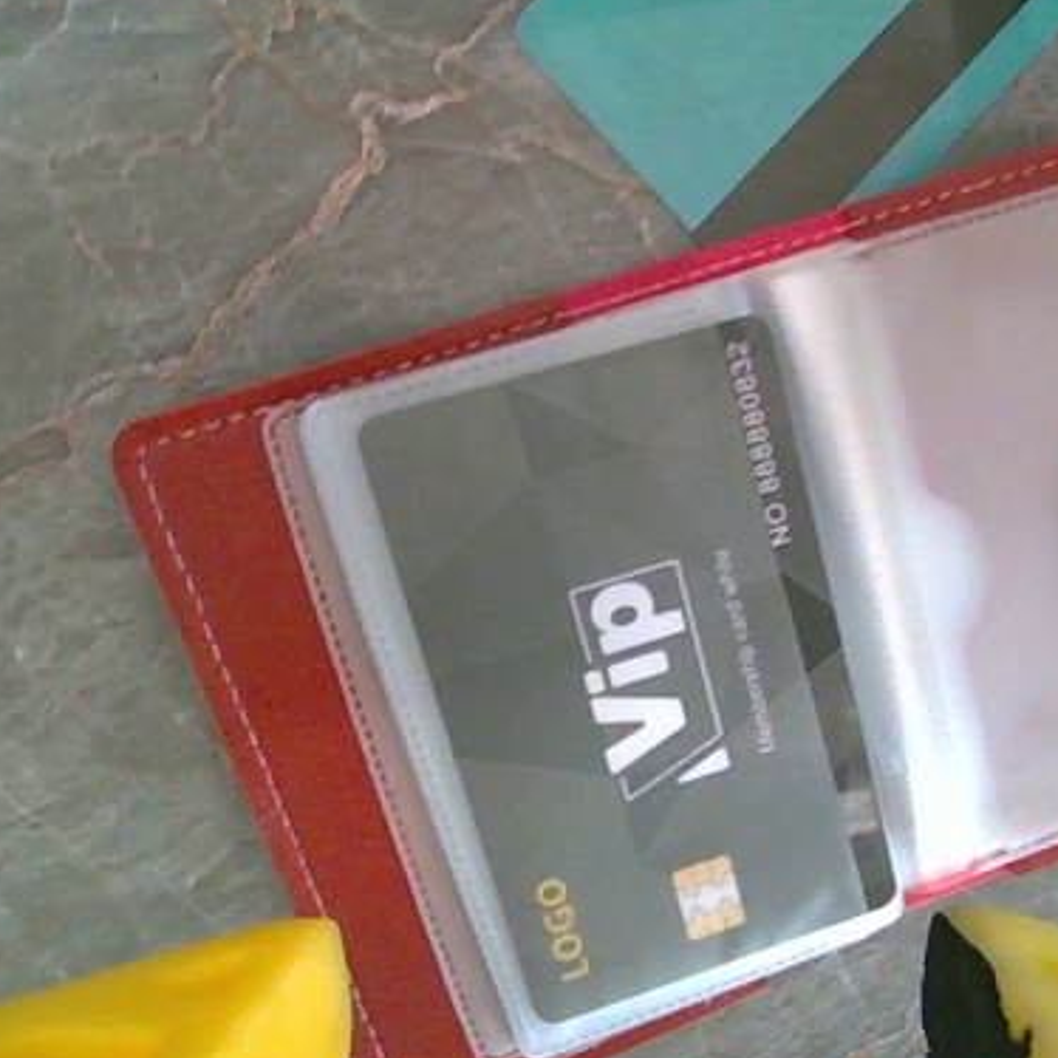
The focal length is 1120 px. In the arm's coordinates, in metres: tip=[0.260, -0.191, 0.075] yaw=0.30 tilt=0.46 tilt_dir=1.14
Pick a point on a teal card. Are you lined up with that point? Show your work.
Teal card: pixel (833, 21)
Going straight down, the gripper lands at: (509, 780)
Error right in the picture ≈ 0.049 m
Error up in the picture ≈ 0.101 m
Picture right, in the arm's axes = (cos(yaw), sin(yaw)) = (cos(0.30), sin(0.30)) = (0.955, 0.296)
Picture up, in the arm's axes = (-sin(yaw), cos(yaw)) = (-0.296, 0.955)
Move = error right * picture right + error up * picture up = 0.049 * (0.955, 0.296) + 0.101 * (-0.296, 0.955) = (0.017, 0.111) m
Goal = tip + move = (0.260, -0.191) + (0.017, 0.111) = (0.277, -0.080) m
Distance to move = sqrt(0.017^2 + 0.111^2) = 0.112 m
Lined up (within 0.02 m)? 0.112 >= 0.02, so no
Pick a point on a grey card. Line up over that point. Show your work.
Grey card: pixel (609, 697)
Going straight down, the gripper lands at: (509, 780)
Error right in the picture ≈ 0.014 m
Error up in the picture ≈ 0.010 m
Picture right, in the arm's axes = (cos(yaw), sin(yaw)) = (cos(0.30), sin(0.30)) = (0.955, 0.296)
Picture up, in the arm's axes = (-sin(yaw), cos(yaw)) = (-0.296, 0.955)
Move = error right * picture right + error up * picture up = 0.014 * (0.955, 0.296) + 0.010 * (-0.296, 0.955) = (0.010, 0.014) m
Goal = tip + move = (0.260, -0.191) + (0.010, 0.014) = (0.270, -0.177) m
Distance to move = sqrt(0.010^2 + 0.014^2) = 0.017 m
Already lined up (within 0.02 m)? 0.017 < 0.02, so yes
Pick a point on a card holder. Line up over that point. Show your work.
Card holder: pixel (241, 697)
Going straight down, the gripper lands at: (509, 780)
Error right in the picture ≈ -0.033 m
Error up in the picture ≈ 0.012 m
Picture right, in the arm's axes = (cos(yaw), sin(yaw)) = (cos(0.30), sin(0.30)) = (0.955, 0.296)
Picture up, in the arm's axes = (-sin(yaw), cos(yaw)) = (-0.296, 0.955)
Move = error right * picture right + error up * picture up = -0.033 * (0.955, 0.296) + 0.012 * (-0.296, 0.955) = (-0.035, 0.002) m
Goal = tip + move = (0.260, -0.191) + (-0.035, 0.002) = (0.225, -0.189) m
Distance to move = sqrt((-0.035)^2 + 0.002^2) = 0.035 m
Already lined up (within 0.02 m)? 0.035 >= 0.02, so no
